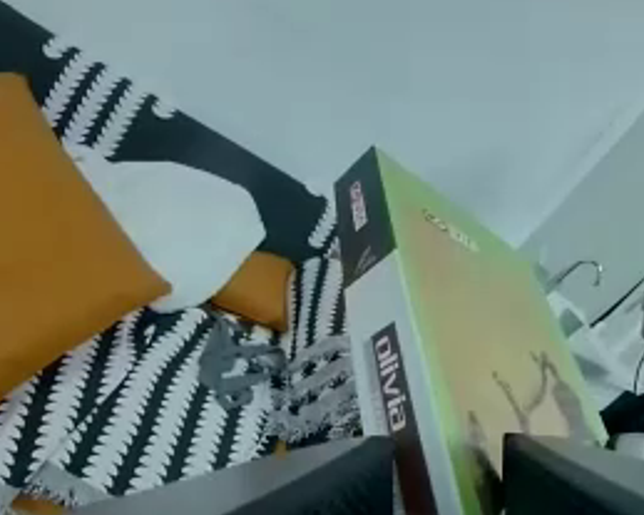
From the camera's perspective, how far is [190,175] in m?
0.894

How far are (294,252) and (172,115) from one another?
46.1 centimetres

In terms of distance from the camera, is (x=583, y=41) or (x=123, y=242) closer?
(x=123, y=242)

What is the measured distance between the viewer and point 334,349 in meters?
0.794

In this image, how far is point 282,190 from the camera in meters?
1.032

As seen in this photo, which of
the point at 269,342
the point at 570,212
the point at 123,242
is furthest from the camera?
the point at 570,212

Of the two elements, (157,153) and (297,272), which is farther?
(297,272)

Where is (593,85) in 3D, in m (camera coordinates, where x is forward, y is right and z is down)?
(0.988, 0.887, -0.611)

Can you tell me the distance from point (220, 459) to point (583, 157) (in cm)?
145.9

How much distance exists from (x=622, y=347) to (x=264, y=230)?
8.532 ft

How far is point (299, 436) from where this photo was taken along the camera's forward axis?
2.392 feet

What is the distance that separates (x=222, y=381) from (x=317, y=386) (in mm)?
188

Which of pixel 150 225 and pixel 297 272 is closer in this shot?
pixel 150 225

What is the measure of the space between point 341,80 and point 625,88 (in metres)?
1.037

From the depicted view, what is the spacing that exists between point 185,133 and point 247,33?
27.8cm

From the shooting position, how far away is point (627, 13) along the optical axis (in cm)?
83.6

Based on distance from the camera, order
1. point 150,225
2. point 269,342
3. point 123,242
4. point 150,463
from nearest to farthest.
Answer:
1. point 150,463
2. point 123,242
3. point 150,225
4. point 269,342

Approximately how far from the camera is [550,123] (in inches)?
41.88

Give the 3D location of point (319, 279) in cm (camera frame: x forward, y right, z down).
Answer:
(99.5, -0.8, 5.8)

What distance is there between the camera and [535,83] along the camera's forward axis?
981mm

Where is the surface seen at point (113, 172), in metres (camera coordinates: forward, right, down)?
(0.835, -0.469, -0.180)

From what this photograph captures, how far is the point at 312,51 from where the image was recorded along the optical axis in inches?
35.37

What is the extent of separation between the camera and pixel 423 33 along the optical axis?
0.889 metres
